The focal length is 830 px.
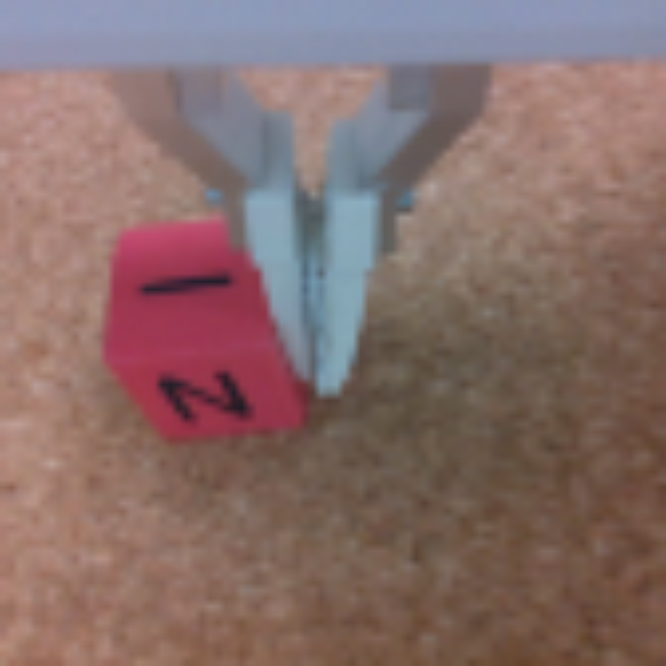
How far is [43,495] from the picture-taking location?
7.51 inches

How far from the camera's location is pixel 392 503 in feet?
0.577

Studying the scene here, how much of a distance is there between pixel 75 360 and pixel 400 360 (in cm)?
8.2

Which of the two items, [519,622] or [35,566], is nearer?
[519,622]

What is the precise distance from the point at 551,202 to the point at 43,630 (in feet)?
0.500

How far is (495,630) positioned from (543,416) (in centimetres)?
4.6

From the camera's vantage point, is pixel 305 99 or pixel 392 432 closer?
pixel 392 432

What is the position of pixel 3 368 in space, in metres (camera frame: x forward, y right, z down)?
(0.211, -0.085, 0.009)

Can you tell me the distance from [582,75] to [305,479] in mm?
136

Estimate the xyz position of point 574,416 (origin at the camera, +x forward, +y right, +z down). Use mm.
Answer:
(179, 50, 18)

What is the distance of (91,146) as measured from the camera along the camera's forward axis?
24.9 cm

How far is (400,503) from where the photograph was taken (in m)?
0.176

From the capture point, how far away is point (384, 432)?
0.185 meters

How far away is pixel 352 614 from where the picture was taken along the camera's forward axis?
0.543 feet

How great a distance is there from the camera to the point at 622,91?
22.5 cm

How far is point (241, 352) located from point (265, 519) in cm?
6.8

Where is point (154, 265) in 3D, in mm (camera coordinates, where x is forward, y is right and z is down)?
(249, -56, -21)

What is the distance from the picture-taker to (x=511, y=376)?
0.187 meters

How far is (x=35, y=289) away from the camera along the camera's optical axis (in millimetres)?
223

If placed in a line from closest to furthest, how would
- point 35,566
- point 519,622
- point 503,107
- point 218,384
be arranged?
1. point 519,622
2. point 35,566
3. point 503,107
4. point 218,384

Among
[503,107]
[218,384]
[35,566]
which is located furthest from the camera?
[218,384]

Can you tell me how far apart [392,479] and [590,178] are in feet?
0.308

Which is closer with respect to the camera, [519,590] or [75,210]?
[519,590]
